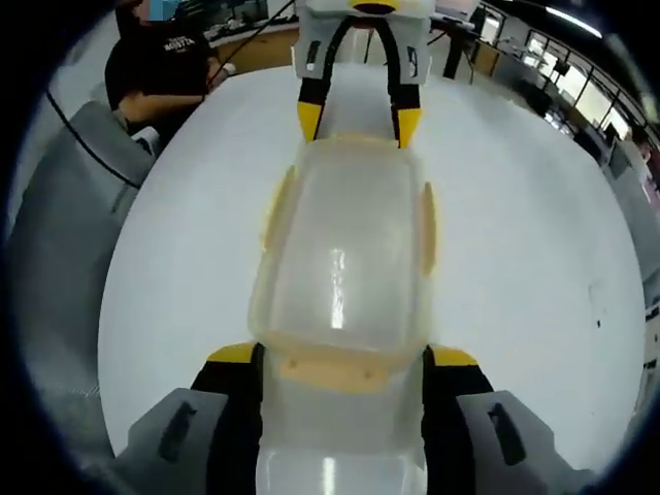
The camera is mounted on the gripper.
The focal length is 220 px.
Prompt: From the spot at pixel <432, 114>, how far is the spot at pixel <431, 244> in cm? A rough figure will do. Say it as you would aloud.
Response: twenty centimetres

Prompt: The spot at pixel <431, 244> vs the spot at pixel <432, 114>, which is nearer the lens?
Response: the spot at pixel <431, 244>

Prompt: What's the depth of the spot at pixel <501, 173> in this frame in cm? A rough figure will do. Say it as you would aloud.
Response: nineteen centimetres

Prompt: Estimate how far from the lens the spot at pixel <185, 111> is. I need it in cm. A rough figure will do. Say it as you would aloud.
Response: forty-seven centimetres

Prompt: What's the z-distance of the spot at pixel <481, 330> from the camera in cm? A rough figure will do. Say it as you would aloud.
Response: twelve centimetres

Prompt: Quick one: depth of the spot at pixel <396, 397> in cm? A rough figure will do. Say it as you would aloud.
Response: eleven centimetres

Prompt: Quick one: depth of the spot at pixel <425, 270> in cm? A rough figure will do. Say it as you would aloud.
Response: fourteen centimetres

